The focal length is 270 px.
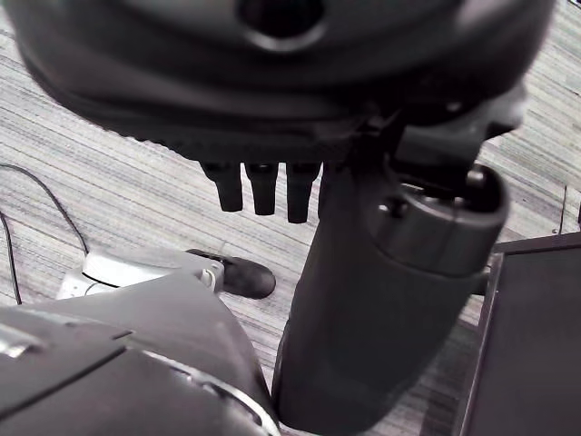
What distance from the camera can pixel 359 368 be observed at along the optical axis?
6.9 centimetres

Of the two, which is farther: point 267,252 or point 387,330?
point 267,252

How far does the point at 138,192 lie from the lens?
1.812 ft

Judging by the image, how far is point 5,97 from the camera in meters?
0.530

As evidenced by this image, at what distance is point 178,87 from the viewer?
0.130ft

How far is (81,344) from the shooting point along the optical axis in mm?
64

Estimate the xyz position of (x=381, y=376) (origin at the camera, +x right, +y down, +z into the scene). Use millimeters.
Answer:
(22, 37, 67)

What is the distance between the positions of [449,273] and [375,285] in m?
0.013

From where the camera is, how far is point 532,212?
2.280 ft

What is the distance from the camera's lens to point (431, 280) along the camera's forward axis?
4.8cm

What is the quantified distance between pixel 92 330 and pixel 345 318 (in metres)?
0.065

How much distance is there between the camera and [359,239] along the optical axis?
0.173 ft

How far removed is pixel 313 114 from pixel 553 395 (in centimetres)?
38.7

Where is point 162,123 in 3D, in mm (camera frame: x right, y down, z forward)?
(-22, -18, 47)

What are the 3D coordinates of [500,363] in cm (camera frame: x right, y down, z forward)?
(25.4, 16.6, 33.2)

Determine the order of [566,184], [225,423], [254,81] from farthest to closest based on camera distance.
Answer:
[566,184]
[225,423]
[254,81]

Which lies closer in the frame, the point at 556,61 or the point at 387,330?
the point at 387,330

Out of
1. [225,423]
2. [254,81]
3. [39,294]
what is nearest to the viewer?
[254,81]

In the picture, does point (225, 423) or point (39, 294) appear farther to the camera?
point (39, 294)

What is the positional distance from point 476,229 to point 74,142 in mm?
702

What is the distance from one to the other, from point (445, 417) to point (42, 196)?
941 mm

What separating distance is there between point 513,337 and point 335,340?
0.383 meters

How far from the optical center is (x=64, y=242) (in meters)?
0.520
